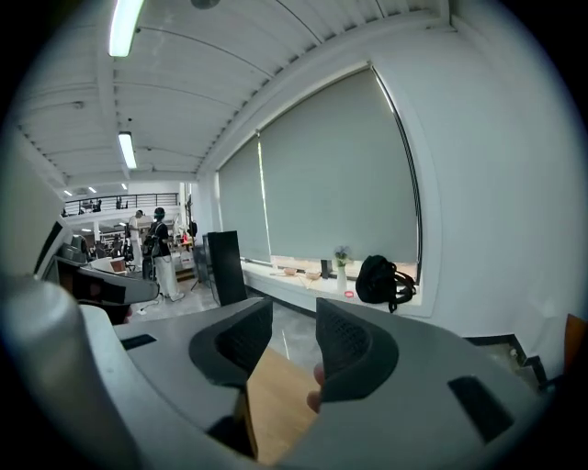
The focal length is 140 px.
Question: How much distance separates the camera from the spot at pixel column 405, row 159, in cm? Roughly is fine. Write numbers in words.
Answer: eighty-two centimetres

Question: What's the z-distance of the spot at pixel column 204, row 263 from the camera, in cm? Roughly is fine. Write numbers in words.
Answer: two hundred forty-three centimetres

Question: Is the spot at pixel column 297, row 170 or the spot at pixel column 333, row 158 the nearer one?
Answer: the spot at pixel column 333, row 158

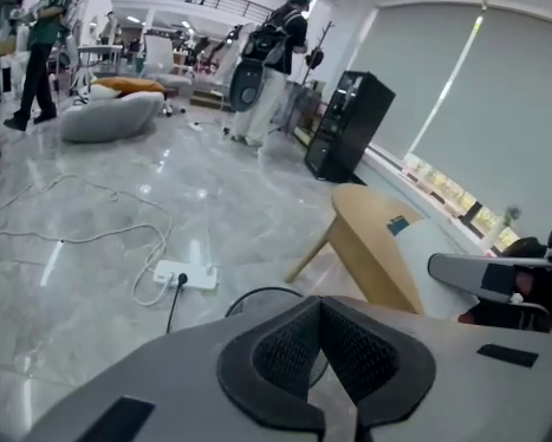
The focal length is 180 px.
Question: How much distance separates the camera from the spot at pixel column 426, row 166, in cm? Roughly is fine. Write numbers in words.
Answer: one hundred twenty-five centimetres

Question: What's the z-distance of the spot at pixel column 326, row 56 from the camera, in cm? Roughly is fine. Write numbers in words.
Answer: two hundred fifteen centimetres

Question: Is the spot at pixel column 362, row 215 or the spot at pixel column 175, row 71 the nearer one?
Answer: the spot at pixel column 362, row 215

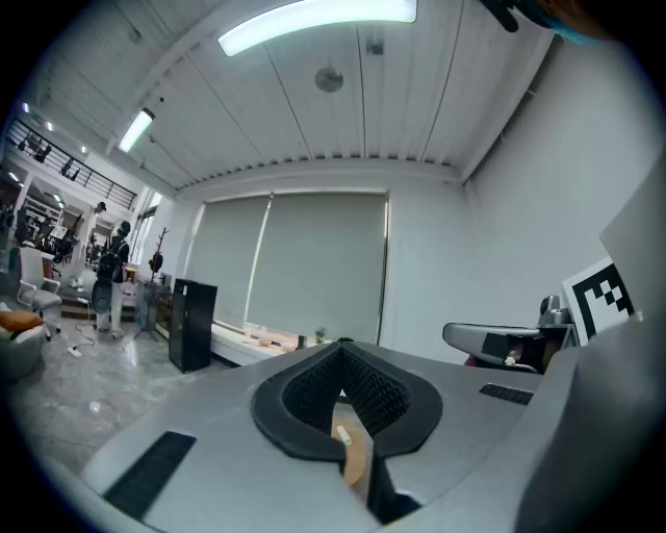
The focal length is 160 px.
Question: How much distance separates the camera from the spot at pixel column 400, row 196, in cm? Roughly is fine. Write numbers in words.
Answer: one hundred seventy centimetres

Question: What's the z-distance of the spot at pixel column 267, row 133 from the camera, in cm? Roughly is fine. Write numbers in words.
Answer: one hundred forty-two centimetres

